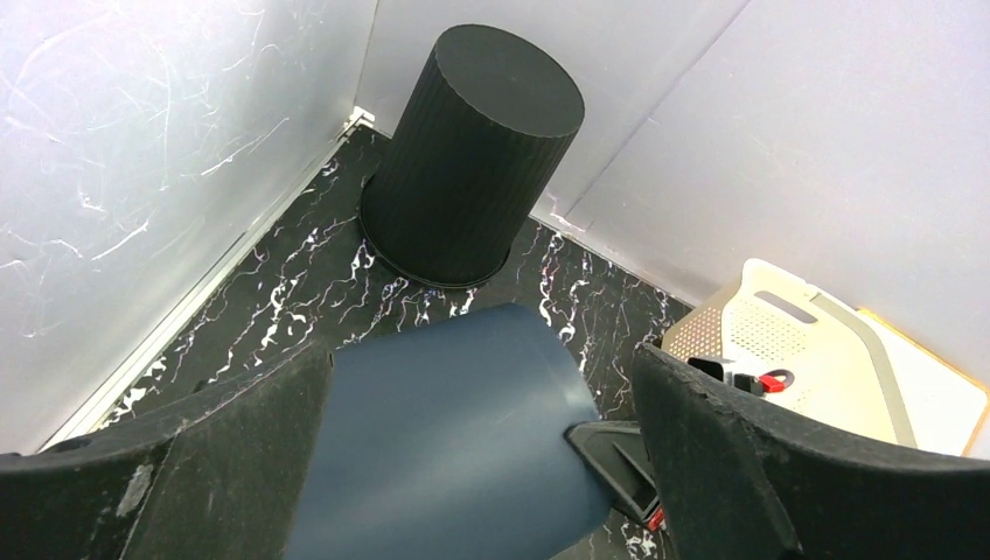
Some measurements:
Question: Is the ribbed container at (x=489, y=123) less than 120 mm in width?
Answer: no

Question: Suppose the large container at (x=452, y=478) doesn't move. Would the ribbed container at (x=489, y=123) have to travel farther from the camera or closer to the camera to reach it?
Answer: closer

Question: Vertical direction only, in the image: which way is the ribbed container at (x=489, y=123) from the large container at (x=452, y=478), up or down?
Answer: up

